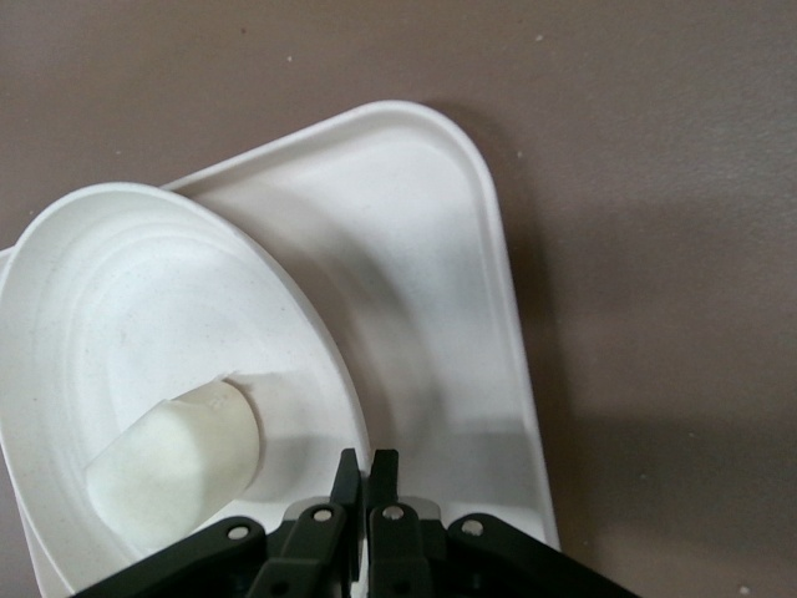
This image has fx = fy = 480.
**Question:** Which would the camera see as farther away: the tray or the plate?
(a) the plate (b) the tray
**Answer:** a

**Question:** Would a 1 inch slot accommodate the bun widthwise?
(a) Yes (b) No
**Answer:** b

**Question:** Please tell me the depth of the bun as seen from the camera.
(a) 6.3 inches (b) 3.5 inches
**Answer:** a

